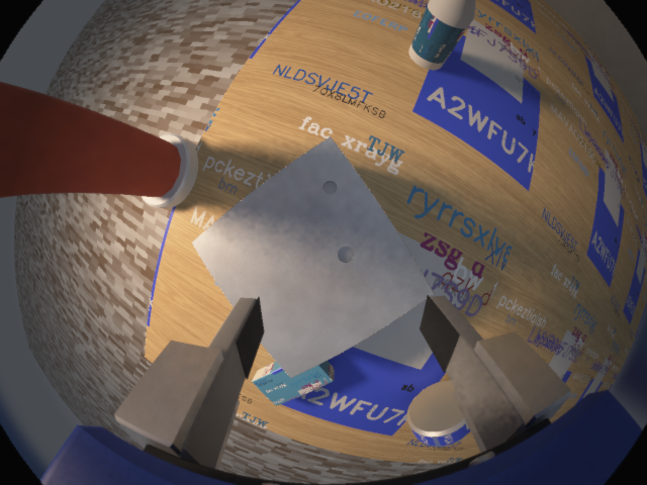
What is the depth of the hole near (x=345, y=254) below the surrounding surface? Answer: 0.003 meters.
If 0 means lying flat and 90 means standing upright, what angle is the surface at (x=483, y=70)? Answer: 0°.
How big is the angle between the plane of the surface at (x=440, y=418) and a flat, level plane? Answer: 90°.
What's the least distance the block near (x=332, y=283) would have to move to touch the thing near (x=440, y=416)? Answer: 0.145 meters.
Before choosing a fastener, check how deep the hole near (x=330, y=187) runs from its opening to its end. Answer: 0.004 meters.
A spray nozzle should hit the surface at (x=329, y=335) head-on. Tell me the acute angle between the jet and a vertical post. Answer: 0°.
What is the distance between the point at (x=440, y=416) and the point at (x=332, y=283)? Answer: 0.201 meters.
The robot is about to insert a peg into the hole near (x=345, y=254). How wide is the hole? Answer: 0.011 meters.
